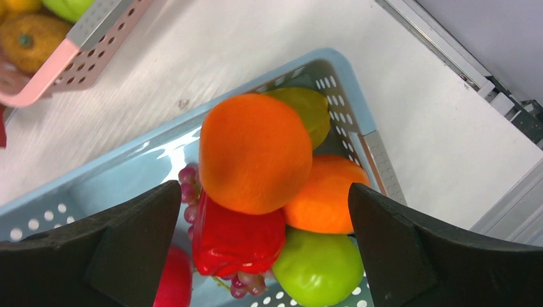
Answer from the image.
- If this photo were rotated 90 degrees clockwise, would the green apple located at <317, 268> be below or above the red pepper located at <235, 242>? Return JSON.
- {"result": "below"}
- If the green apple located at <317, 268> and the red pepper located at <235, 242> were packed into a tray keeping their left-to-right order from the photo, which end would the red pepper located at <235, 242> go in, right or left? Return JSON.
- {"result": "left"}
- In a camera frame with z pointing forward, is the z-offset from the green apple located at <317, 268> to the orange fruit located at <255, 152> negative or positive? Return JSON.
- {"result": "negative"}
